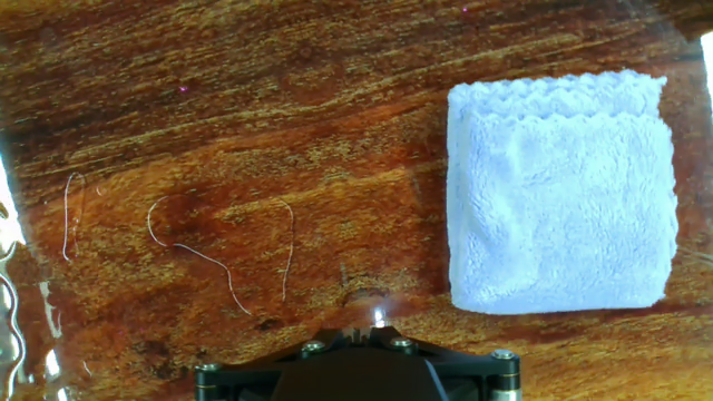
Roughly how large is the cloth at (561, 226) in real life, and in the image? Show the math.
True size ≈ 15.7 cm
Edge pixels: (554, 80), (566, 310)
Size in the image = √((566 − 554)² + (310 − 80)²) = 230 px
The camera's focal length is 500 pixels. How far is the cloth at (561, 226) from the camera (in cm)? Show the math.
Distance = focal length × true size / size in the image = 500 × 15.7 / 230 = 34.1 cm
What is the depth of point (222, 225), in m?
0.378
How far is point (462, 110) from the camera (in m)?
0.339
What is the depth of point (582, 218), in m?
0.336
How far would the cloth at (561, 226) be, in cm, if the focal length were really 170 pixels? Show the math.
Distance = focal length × true size / size in the image = 170 × 15.7 / 230 = 11.6 cm
